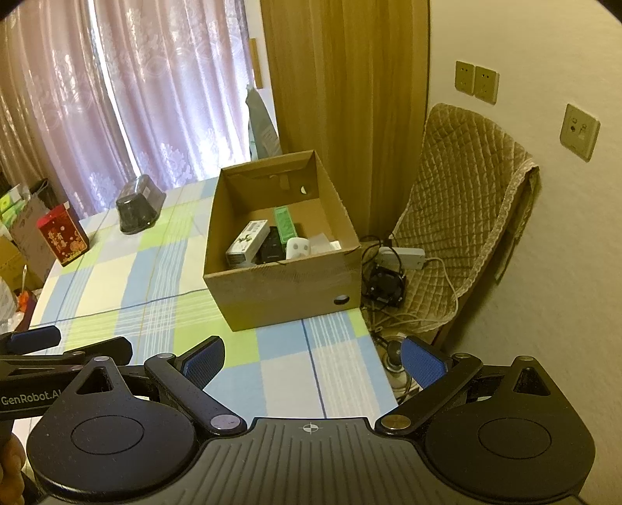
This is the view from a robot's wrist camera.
Operator: Next, the distance between the surface at <384, 304> and the chair @ <463, 218>. Reply in plain English.
Robot: The distance from the surface at <384, 304> to the chair @ <463, 218> is 34.5 cm.
Operator: Depth to the surface at <448, 366>, please. Reply in plain English.
Robot: The surface at <448, 366> sits 8.7 cm from the camera.
Operator: Given 40 cm, is the chair @ <463, 218> nearer the camera than that? Return a boolean.
Robot: false
Operator: What distance is there between the surface at <323, 175> and the surface at <161, 53>? Reply in plain English.
Robot: The surface at <323, 175> and the surface at <161, 53> are 135.2 cm apart.
Operator: How far is the surface at <448, 366> from the surface at <218, 230>? Reply in plain English.
Robot: Between the surface at <448, 366> and the surface at <218, 230>, the distance is 46.1 cm.
Operator: Depth of the surface at <218, 230> minus depth of the surface at <514, 432>? Reply in plain English.
Robot: How much farther the surface at <218, 230> is than the surface at <514, 432> from the camera: 44.1 cm.
